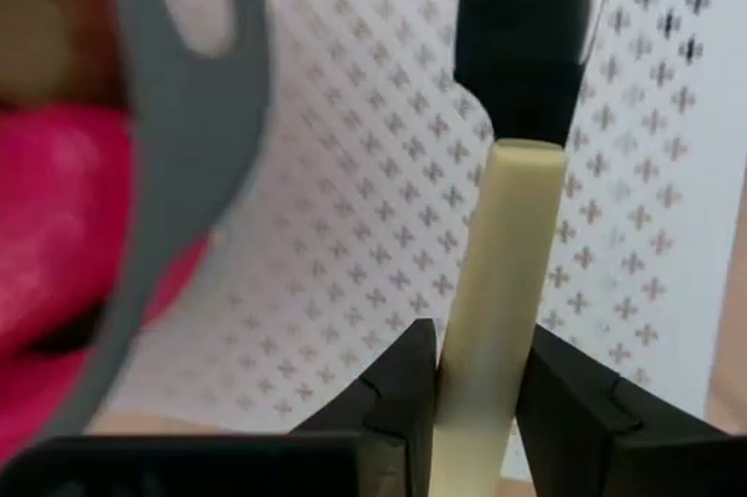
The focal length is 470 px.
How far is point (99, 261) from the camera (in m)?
0.136
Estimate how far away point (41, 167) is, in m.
0.127
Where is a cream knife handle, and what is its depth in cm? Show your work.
Position in the image: (495, 310)
Endpoints: (450, 321), (530, 339)
Size in the image = sqrt((530 - 450)**2 + (339 - 321)**2) = 82 px
Physical size ~ 1.5 cm
Depth = focal length * physical size / size in the image = 470 * 1.5 / 82 = 8.6 cm
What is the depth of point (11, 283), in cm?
13.5
